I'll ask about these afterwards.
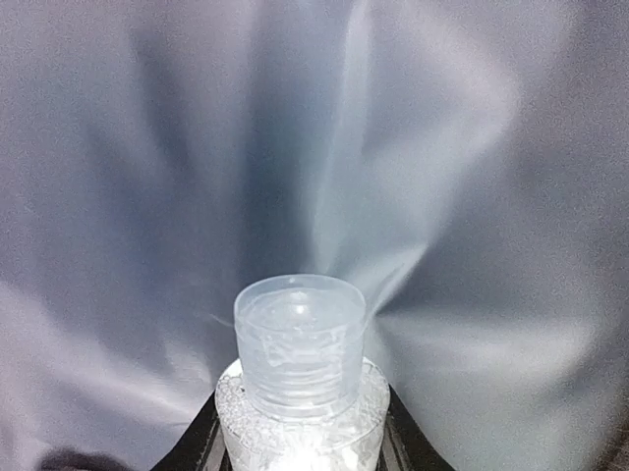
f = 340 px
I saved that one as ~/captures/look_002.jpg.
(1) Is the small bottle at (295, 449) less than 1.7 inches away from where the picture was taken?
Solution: no
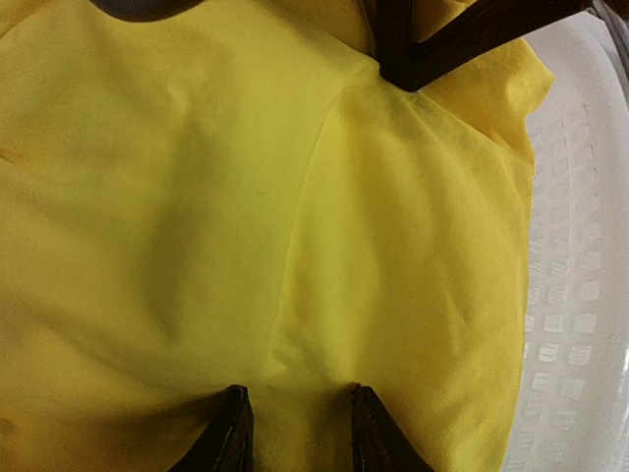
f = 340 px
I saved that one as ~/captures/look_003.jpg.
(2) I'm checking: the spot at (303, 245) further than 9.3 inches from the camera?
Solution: no
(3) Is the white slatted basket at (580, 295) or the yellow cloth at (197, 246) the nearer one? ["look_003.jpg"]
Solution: the yellow cloth
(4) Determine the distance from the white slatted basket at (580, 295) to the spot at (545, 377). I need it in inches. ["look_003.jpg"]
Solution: 2.2 inches
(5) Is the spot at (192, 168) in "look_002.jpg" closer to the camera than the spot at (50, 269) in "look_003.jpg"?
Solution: no
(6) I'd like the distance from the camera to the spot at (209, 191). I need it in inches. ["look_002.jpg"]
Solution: 3.9 inches
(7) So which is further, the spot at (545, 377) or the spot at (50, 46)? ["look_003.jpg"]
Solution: the spot at (545, 377)
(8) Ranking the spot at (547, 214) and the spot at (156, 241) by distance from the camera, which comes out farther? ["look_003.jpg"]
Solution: the spot at (547, 214)
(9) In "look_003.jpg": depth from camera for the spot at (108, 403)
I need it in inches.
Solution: 2.7 inches
